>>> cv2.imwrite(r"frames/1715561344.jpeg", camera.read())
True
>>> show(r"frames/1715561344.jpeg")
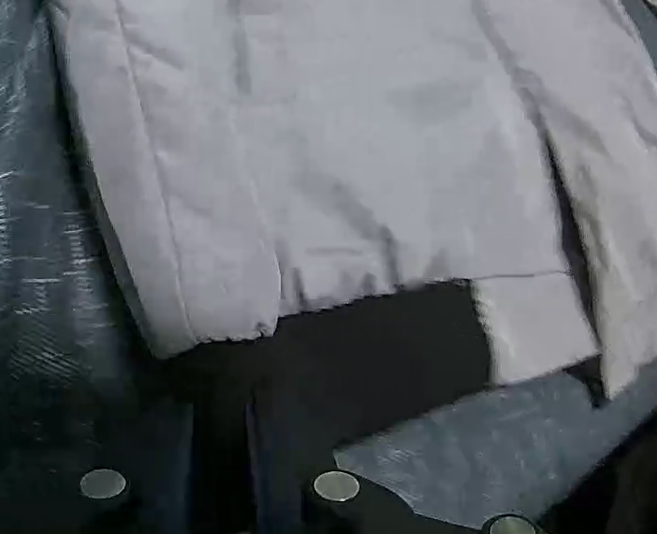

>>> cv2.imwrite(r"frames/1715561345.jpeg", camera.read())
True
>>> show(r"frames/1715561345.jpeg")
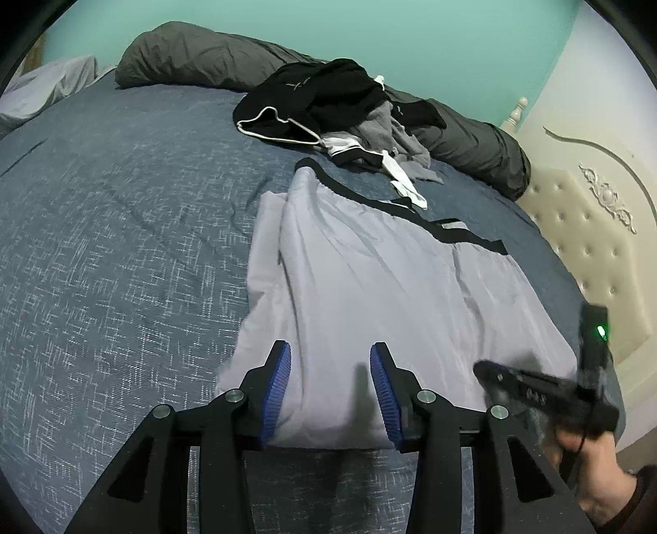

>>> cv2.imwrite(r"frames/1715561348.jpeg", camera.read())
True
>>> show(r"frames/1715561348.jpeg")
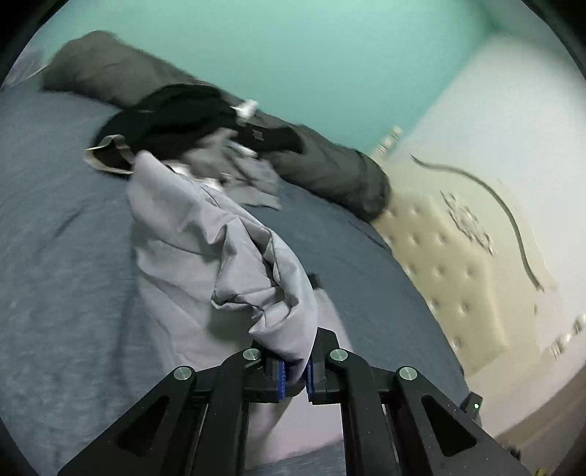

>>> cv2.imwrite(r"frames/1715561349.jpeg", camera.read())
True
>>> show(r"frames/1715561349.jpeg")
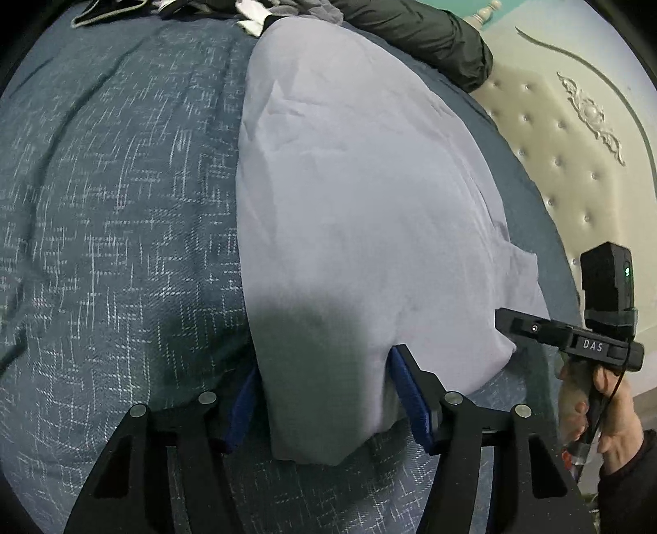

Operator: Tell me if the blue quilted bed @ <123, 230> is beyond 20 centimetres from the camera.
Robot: No.
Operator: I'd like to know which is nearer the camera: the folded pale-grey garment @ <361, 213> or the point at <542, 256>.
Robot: That would be the folded pale-grey garment @ <361, 213>.
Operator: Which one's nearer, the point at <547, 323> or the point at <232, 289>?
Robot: The closer one is the point at <232, 289>.
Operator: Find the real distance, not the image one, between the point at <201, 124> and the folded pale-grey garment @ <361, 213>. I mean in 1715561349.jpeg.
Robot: roughly 11.9 centimetres
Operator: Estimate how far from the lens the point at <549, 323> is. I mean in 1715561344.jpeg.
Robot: 23.5 centimetres, roughly.
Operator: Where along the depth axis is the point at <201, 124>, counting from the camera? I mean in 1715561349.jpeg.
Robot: Maybe 12.5 centimetres.
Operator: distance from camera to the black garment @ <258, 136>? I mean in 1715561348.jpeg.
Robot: Roughly 73.6 centimetres.
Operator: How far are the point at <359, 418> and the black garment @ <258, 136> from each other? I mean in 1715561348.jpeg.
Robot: roughly 84.8 centimetres
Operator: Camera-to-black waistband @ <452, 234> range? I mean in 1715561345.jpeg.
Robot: 39.1 centimetres.
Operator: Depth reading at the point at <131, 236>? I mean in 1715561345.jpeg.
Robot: 18.9 centimetres from the camera.
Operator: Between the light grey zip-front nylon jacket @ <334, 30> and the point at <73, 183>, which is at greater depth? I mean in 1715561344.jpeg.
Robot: The light grey zip-front nylon jacket @ <334, 30>, it's more distant.
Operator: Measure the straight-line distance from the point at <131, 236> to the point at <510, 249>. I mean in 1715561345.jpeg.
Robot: My estimate is 78.9 centimetres.
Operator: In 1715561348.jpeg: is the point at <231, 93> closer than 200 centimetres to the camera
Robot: Yes.
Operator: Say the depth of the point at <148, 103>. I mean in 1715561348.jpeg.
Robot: I'd say 40.2 centimetres.
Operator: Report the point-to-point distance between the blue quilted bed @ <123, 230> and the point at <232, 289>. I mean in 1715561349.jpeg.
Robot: 6.5 centimetres or so.
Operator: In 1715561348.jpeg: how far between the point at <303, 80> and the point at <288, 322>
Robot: 113.6 centimetres or so.
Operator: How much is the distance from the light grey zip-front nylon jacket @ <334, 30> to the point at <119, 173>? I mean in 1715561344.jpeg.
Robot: Looks like 10.5 centimetres.
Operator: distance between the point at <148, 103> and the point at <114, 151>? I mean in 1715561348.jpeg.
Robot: It's about 17.9 centimetres.
